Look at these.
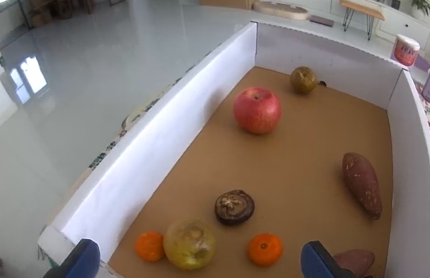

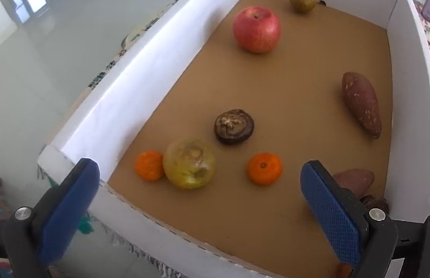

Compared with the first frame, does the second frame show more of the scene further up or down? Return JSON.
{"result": "down"}

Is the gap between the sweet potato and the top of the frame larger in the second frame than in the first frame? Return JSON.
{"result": "no"}

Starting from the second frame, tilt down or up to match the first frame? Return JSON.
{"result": "up"}

